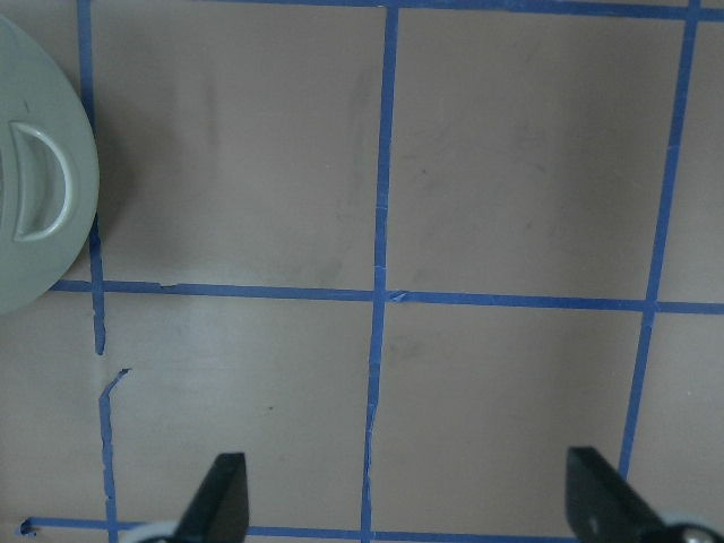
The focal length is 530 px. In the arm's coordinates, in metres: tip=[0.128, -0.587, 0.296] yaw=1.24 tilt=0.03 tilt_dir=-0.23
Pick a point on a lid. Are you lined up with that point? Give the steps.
Lid: at (49, 158)
Going straight down, the gripper lands at: (379, 293)
Offset right in the picture ≈ -0.213 m
Offset up in the picture ≈ 0.112 m
Picture right, in the arm's axes = (cos(yaw), sin(yaw)) = (cos(1.24), sin(1.24)) = (0.325, 0.946)
Picture up, in the arm's axes = (-sin(yaw), cos(yaw)) = (-0.946, 0.325)
Move = offset right × picture right + offset up × picture up = -0.213 × (0.325, 0.946) + 0.112 × (-0.946, 0.325) = (-0.175, -0.165) m
Target = tip + move = (0.128, -0.587) + (-0.175, -0.165) = (-0.047, -0.752) m
Distance to move = √((-0.175)² + (-0.165)²) = 0.241 m
Lined up (within 0.02 m)? 0.241 ≥ 0.02, so no
